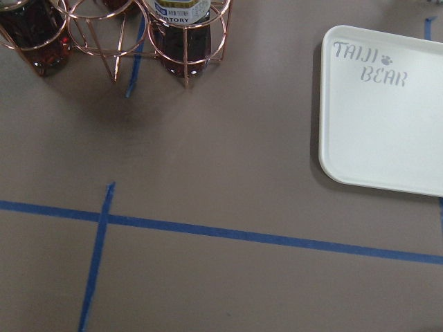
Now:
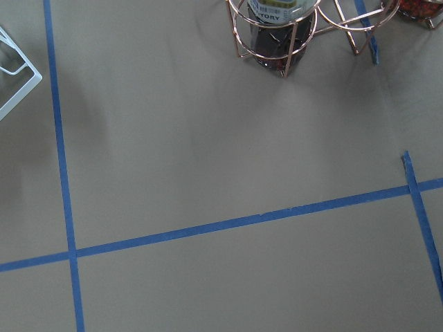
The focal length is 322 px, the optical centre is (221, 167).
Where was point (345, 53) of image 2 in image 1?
[105, 78]
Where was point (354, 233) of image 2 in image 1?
[28, 242]
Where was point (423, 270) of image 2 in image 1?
[73, 298]
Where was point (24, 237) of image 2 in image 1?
out of view
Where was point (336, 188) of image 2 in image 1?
[33, 194]
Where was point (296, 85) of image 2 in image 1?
[49, 88]
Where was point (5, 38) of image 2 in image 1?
out of view
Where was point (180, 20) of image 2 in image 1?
out of view
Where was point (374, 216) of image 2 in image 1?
[54, 232]
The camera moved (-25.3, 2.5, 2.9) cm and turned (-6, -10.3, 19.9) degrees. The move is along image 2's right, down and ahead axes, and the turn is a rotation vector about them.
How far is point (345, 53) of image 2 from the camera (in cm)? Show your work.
Match in image 1: (105, 78)
Lens distortion: small
Without the rotation = (105, 78) rotated by (6, 10.3, -19.9) degrees = (136, 82)
Disparity in x = 136 − 345 = -209 px
Pixels from centre = 136 − 221 = -85 px
Depth = (focal length × move right − pixels from centre × move ahead) ÷ disparity = (322 × (-25.3) − (-85) × 2.9) ÷ (-209) = (-8146.6 − (-246.5)) ÷ (-209) = -7900.1 ÷ (-209) = 37.8 cm
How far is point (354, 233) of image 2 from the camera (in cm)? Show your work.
Match in image 1: (28, 242)
Lens distortion: small
Without the rotation = (28, 242) rotated by (6, 10.3, -19.9) degrees = (129, 249)
Disparity in x = 129 − 354 = -225 px
Pixels from centre = 129 − 221 = -92 px
Depth = (focal length × move right − pixels from centre × move ahead) ÷ disparity = (322 × (-25.3) − (-92) × 2.9) ÷ (-225) = (-8146.6 − (-266.8)) ÷ (-225) = -7879.8 ÷ (-225) = 35.0 cm
